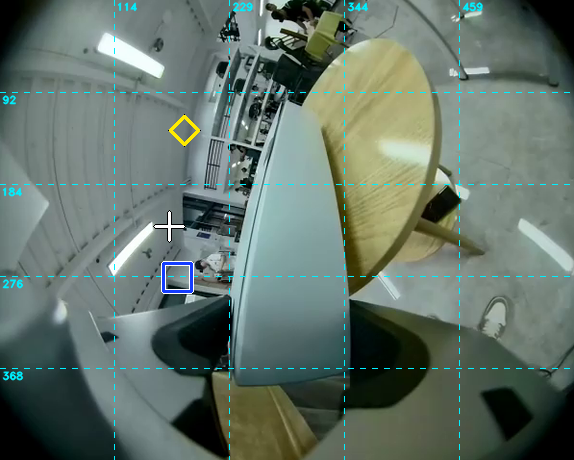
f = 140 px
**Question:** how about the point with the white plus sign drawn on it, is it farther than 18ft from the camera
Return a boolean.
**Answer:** False

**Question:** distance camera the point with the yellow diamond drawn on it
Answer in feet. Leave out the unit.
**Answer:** 8.4

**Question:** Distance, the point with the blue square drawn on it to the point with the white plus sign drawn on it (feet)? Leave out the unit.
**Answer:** 4.8

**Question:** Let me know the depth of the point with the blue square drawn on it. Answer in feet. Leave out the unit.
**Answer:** 10.9

